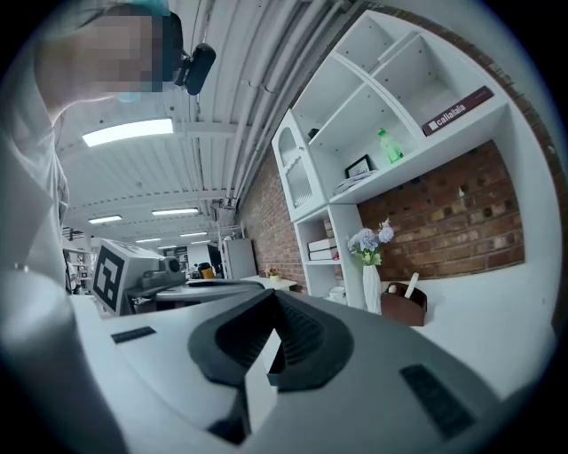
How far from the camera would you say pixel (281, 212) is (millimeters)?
Approximately 1571 mm
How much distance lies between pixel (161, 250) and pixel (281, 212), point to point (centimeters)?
Approximately 406.5 cm
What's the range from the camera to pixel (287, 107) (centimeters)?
Approximately 119.3 cm
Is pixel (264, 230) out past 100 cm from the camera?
Yes
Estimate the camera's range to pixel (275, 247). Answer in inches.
Approximately 72.0 in
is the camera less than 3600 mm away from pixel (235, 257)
Yes
